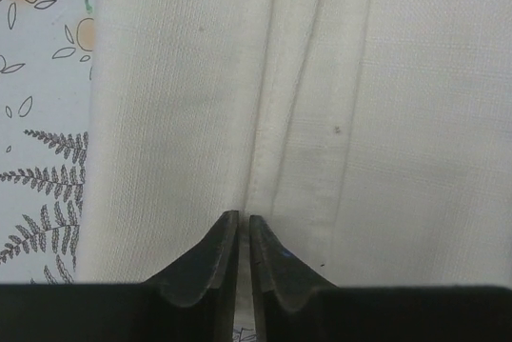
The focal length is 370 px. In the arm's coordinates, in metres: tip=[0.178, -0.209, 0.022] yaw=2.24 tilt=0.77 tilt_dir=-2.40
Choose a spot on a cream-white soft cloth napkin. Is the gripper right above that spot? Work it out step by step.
Cream-white soft cloth napkin: at (354, 95)
Where the gripper would land: (243, 222)
Gap right in the image ≈ 0.042 m
Gap up in the image ≈ 0.050 m
Image right, in the arm's axes = (cos(yaw), sin(yaw)) = (cos(2.24), sin(2.24)) = (-0.620, 0.784)
Image up, in the arm's axes = (-sin(yaw), cos(yaw)) = (-0.784, -0.620)
Move = gap right · image right + gap up · image up = 0.042 · (-0.620, 0.784) + 0.050 · (-0.784, -0.620) = (-0.065, 0.002) m
New position = tip + move = (0.178, -0.209) + (-0.065, 0.002) = (0.113, -0.207) m
Length of the move = √((-0.065)² + 0.002²) = 0.065 m
Lined up (within 0.02 m)? 0.065 ≥ 0.02, so no
